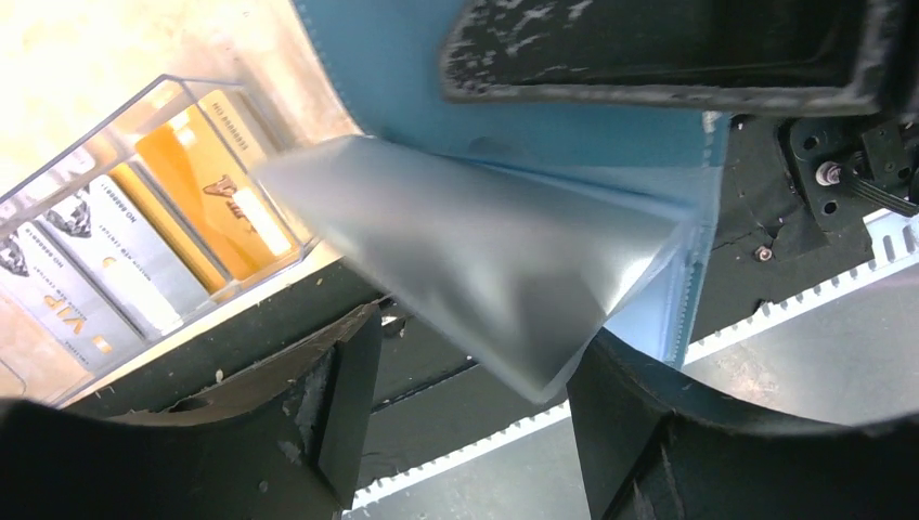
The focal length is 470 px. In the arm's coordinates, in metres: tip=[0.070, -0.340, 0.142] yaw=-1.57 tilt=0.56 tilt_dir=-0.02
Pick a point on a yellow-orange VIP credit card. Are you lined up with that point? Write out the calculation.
Yellow-orange VIP credit card: at (196, 170)
Going straight down, the gripper lands at: (463, 224)
Error right in the picture ≈ -0.136 m
Error up in the picture ≈ 0.034 m
Picture right, in the arm's axes = (cos(yaw), sin(yaw)) = (cos(-1.57), sin(-1.57)) = (0.001, -1.000)
Picture up, in the arm's axes = (-sin(yaw), cos(yaw)) = (1.000, 0.001)
Move = error right × picture right + error up × picture up = -0.136 × (0.001, -1.000) + 0.034 × (1.000, 0.001) = (0.034, 0.136) m
Target = tip + move = (0.070, -0.340) + (0.034, 0.136) = (0.104, -0.204) m
Distance to move = √(0.034² + 0.136²) = 0.140 m
Lined up (within 0.02 m)? 0.140 ≥ 0.02, so no
